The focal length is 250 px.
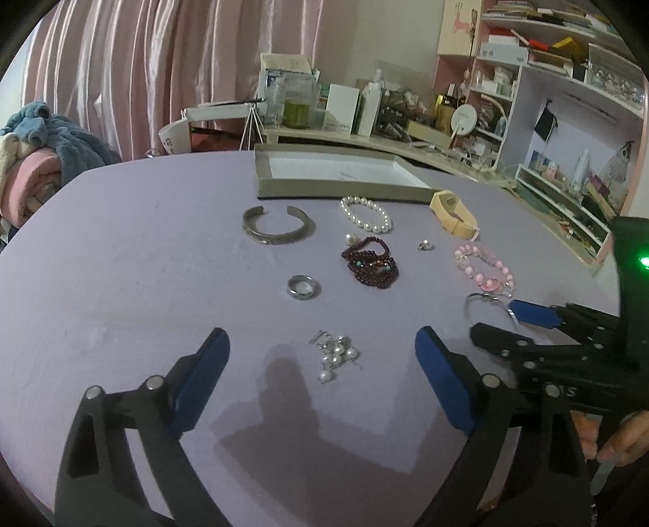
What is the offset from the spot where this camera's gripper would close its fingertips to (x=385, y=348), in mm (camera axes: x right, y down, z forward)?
(41, 21, 26)

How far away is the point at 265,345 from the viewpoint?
5.74 inches

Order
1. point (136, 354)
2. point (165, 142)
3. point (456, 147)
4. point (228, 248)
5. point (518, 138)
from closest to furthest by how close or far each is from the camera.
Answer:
1. point (136, 354)
2. point (228, 248)
3. point (165, 142)
4. point (518, 138)
5. point (456, 147)

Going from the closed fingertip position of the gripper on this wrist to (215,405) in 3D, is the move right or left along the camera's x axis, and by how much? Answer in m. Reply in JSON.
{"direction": "left", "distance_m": 0.058}

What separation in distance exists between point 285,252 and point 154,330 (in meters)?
0.128

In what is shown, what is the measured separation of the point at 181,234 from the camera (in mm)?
219

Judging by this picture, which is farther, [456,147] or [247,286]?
[456,147]

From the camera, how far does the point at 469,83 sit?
2.662ft

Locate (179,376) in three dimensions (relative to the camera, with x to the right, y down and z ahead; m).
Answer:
(-0.050, 0.039, 0.070)

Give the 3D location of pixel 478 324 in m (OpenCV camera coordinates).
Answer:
(0.116, 0.045, 0.156)

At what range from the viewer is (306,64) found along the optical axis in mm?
746

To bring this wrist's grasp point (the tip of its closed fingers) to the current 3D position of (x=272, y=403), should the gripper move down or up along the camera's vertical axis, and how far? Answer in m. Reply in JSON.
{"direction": "down", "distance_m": 0.040}

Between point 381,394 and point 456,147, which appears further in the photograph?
point 456,147

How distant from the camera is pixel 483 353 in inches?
6.23

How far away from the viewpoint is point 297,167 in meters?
0.402

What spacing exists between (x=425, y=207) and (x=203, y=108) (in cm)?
66.5

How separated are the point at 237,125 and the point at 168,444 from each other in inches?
42.11

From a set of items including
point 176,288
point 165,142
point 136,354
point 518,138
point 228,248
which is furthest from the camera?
point 518,138

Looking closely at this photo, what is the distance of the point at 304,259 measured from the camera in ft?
0.708

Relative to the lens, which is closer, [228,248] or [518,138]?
[228,248]

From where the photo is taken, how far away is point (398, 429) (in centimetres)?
11.3

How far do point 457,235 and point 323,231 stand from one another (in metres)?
0.184

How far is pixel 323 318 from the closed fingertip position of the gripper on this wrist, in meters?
0.039

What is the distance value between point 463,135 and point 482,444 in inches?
49.75

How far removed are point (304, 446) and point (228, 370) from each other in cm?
6.1

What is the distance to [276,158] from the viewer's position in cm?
43.0

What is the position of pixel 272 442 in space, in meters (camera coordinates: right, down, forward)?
(-0.026, 0.090, 0.101)
